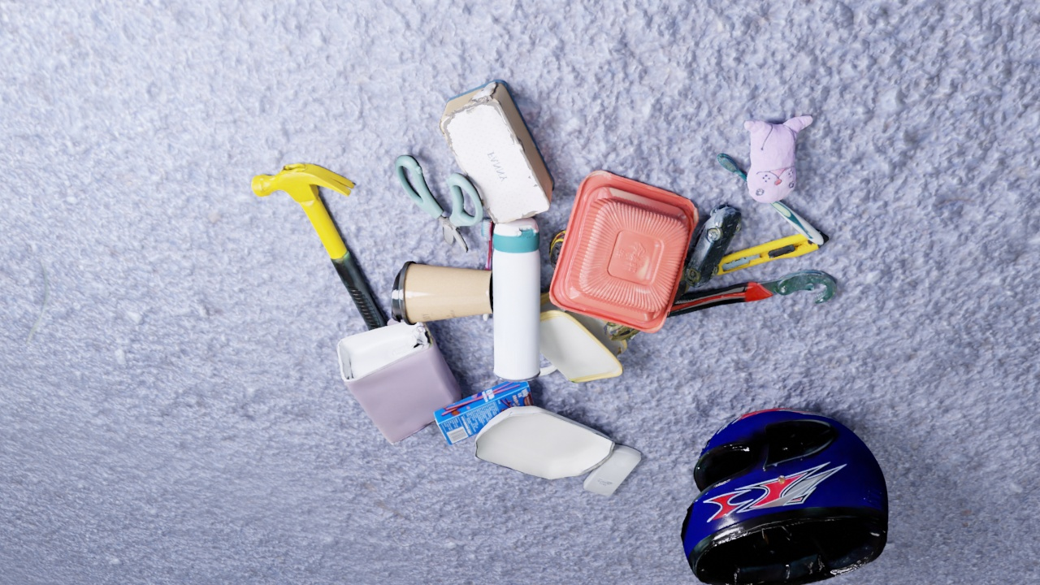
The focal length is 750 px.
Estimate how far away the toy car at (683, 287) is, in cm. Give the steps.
Edge pixels: (608, 338), (689, 283)
Actual span across the line of sight ≈ 13.5 cm
Span in pixels = sqrt((689 - 608)^2 + (338 - 283)^2) = 98 px
Distance from the camera = focal length * actual span / span in pixels = 750 * 13.5 / 98 = 103.3 cm
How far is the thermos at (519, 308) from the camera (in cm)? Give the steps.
Edge pixels: (516, 219), (516, 380)
Actual span across the line of sight ≈ 22.1 cm
Span in pixels = 380 - 219 = 161 px
Distance from the camera = focal length * actual span / span in pixels = 750 * 22.1 / 161 = 103.0 cm
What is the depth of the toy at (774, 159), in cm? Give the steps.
Edge pixels: (771, 122), (771, 203)
Actual span across the line of sight ≈ 9.7 cm
Span in pixels = 203 - 122 = 81 px
Distance from the camera = focal length * actual span / span in pixels = 750 * 9.7 / 81 = 89.8 cm
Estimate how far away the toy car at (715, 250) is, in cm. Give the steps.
Edge pixels: (731, 205), (690, 286)
Actual span across the line of sight ≈ 11.9 cm
Span in pixels = sqrt((731 - 690)^2 + (286 - 205)^2) = 91 px
Distance from the camera = focal length * actual span / span in pixels = 750 * 11.9 / 91 = 98.1 cm
